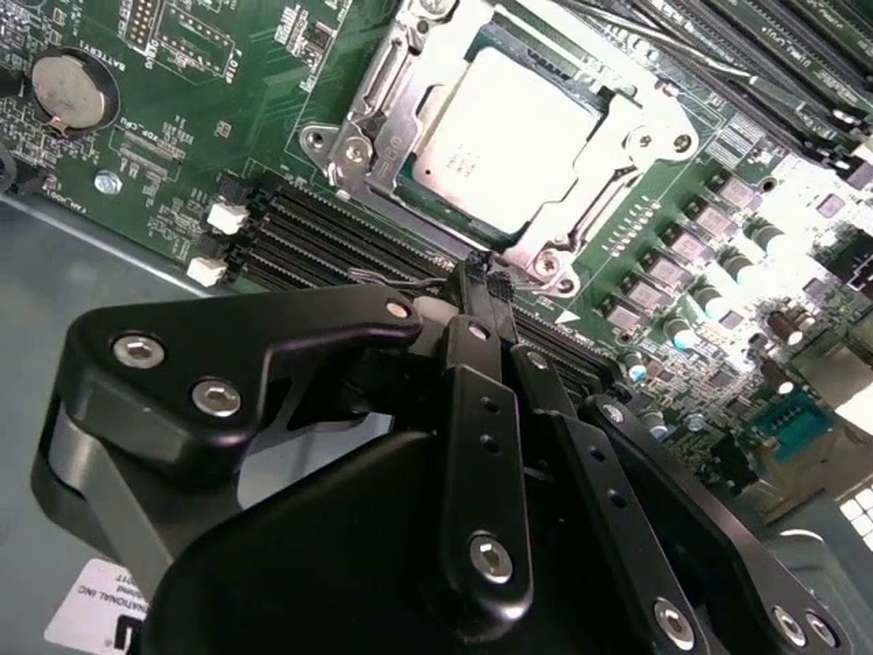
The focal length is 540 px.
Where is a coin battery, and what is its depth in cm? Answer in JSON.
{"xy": [70, 89], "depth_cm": 15.1}
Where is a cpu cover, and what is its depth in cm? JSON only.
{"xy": [389, 96], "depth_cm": 14.9}
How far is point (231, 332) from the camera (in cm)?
8.3
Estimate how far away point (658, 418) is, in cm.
21.1
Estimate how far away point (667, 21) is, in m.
0.141
